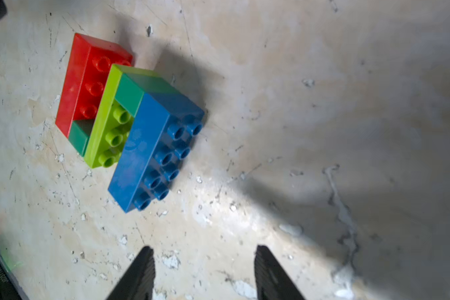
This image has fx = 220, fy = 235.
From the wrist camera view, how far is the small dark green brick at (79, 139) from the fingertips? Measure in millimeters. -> Around 103 mm, I'd say.
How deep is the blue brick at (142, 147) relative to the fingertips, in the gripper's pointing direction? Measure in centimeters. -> I'd say 4 cm.
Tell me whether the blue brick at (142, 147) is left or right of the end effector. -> Left, judging by the image.
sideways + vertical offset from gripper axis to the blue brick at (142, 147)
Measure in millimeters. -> It's 29 mm to the left and 29 mm up.
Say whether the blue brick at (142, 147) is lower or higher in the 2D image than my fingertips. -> In the 2D image, the blue brick at (142, 147) appears higher than the fingertips.
